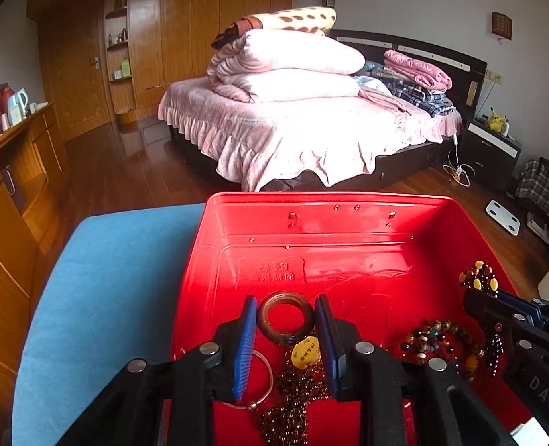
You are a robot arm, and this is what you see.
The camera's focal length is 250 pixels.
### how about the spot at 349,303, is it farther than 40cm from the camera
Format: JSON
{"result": false}

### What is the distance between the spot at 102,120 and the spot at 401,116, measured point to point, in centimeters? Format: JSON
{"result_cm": 351.6}

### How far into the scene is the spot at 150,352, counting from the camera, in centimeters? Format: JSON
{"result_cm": 15.9}

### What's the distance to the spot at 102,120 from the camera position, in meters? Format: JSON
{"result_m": 2.560}

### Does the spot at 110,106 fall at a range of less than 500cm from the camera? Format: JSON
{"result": true}

